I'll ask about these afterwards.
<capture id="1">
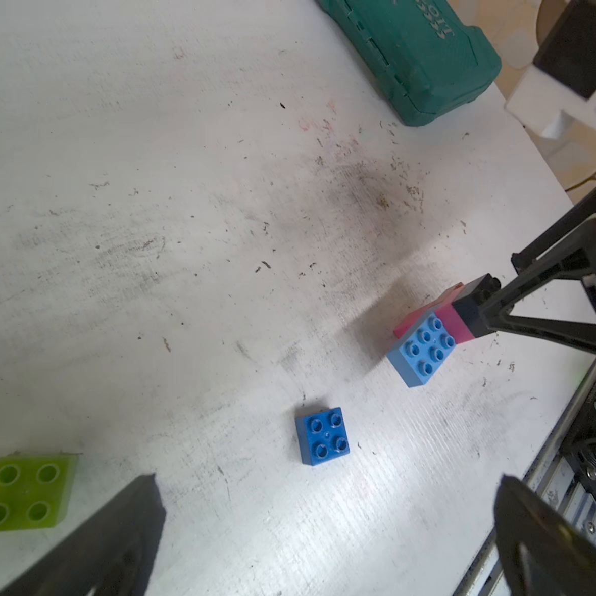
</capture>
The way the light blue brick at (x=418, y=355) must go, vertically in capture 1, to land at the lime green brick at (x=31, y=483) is down.
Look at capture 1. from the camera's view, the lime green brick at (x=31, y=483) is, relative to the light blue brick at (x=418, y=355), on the left.
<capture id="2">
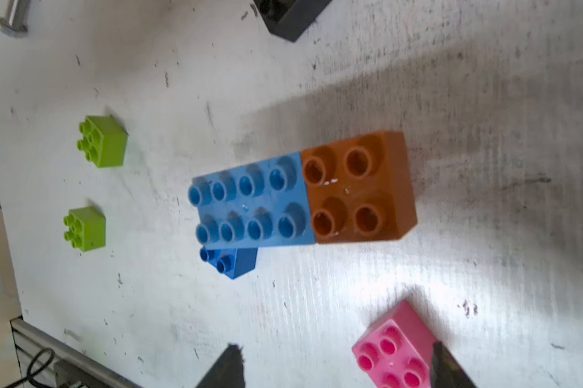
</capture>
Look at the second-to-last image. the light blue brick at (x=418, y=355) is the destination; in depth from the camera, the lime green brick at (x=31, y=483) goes farther
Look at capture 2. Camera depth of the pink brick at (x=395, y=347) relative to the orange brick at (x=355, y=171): farther.
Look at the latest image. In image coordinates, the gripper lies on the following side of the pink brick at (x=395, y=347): left.
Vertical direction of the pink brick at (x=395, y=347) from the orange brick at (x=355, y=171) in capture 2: down
